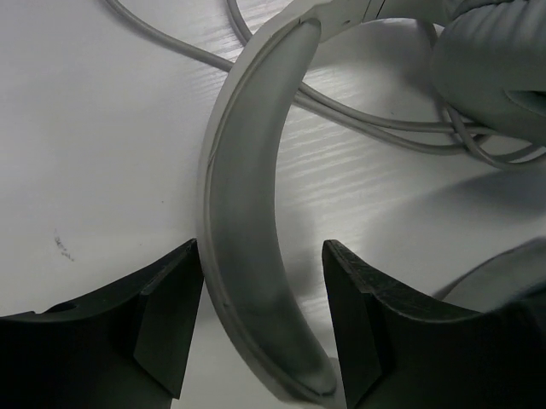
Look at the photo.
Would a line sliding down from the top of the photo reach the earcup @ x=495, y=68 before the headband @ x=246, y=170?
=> yes
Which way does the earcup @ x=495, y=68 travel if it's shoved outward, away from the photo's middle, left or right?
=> right
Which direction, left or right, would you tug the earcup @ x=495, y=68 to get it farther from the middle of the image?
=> right
